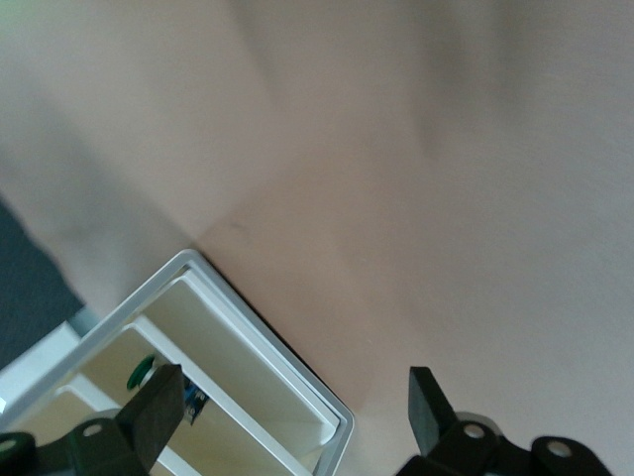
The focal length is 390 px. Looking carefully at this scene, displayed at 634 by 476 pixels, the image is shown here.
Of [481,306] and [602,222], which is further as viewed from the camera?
[481,306]

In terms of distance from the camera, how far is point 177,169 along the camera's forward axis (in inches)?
13.33

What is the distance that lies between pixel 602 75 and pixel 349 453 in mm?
523

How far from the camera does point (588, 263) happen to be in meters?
0.21

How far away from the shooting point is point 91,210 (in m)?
0.47

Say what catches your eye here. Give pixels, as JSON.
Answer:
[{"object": "button", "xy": [142, 372]}]

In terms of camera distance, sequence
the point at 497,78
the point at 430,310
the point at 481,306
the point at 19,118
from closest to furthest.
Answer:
the point at 497,78, the point at 481,306, the point at 430,310, the point at 19,118

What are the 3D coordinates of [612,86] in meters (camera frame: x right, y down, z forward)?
(0.123, -0.065, 0.160)

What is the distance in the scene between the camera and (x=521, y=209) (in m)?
0.21

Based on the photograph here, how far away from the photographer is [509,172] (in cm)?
20.1

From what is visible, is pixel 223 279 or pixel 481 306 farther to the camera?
pixel 223 279

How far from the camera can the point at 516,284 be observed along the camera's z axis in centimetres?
23.9

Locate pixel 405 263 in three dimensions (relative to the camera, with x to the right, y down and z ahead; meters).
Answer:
(0.061, 0.015, 0.274)

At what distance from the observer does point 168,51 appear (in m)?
0.27

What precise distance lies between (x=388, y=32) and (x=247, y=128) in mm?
121

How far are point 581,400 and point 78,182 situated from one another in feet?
1.75

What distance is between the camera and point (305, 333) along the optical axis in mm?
398

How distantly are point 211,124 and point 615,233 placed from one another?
263mm
